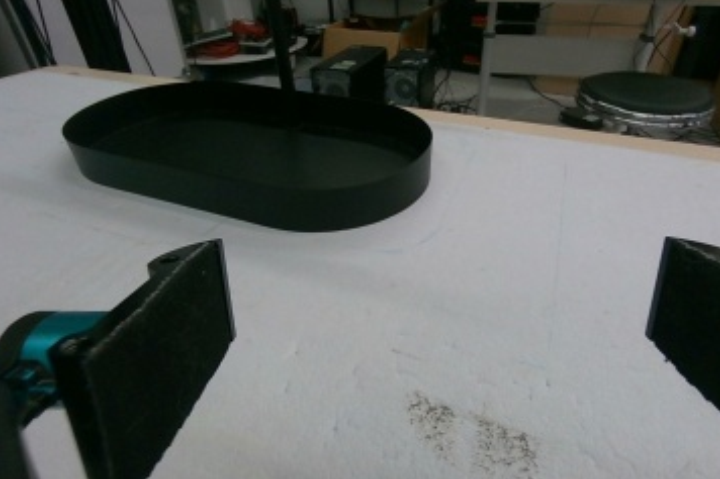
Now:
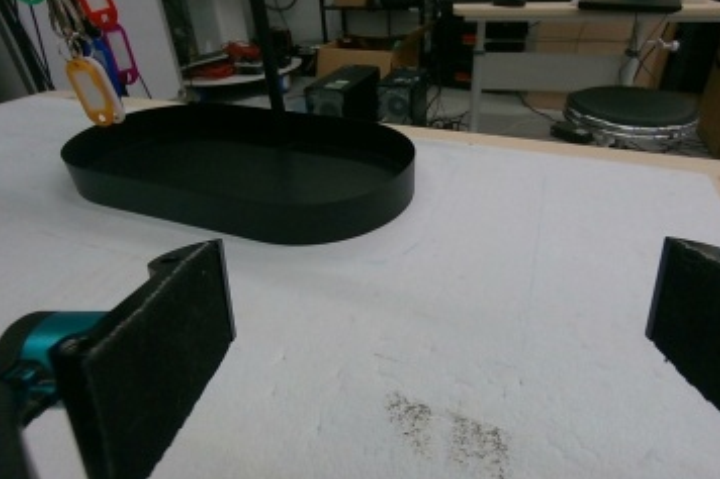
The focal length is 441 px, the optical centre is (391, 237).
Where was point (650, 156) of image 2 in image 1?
[669, 145]
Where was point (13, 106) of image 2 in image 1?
[14, 80]
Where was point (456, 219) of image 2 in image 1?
[474, 207]
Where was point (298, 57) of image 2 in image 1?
[304, 37]
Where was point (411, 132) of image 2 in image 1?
[426, 115]
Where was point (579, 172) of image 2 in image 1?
[601, 161]
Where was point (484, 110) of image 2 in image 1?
[492, 94]
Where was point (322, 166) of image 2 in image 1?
[333, 149]
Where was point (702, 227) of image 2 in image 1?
out of view
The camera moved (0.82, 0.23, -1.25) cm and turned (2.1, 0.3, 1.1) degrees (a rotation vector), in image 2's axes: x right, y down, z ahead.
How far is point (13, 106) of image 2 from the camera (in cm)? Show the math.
Same point in image 1: (14, 80)
Lens distortion: small
Without the rotation = (14, 80) rotated by (-2.1, -0.3, -1.1) degrees = (12, 105)
Parallax in x = 12 - 13 = -1 px, too small to triangulate
Depth ~ 55.6 cm
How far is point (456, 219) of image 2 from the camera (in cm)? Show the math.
Same point in image 1: (474, 207)
Lens distortion: small
Without the rotation = (474, 207) rotated by (-2.1, -0.3, -1.1) degrees = (471, 222)
Parallax in x = 471 - 456 = 15 px
Pixels from centre = 471 - 391 = 80 px
Depth = (focal length * move right - pixels from centre * move ahead) / parallax = (441 * 0.82 - 80 * (-1.25)) / 15 = (361.62 - (-100)) / 15 = 461.62 / 15 = 30.8 cm
